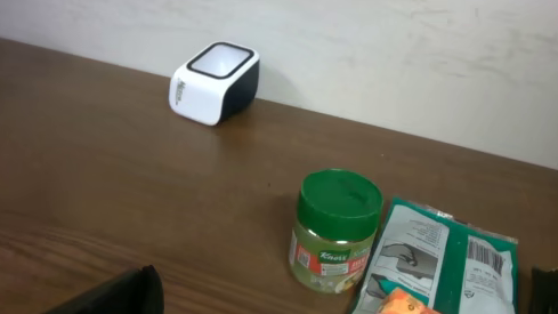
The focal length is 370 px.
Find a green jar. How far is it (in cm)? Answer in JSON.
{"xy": [341, 200], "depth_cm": 27.5}
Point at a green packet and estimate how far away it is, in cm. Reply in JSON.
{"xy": [443, 259], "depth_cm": 33.9}
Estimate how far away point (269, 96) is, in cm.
64.2
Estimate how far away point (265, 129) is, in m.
0.543
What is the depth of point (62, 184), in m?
0.365
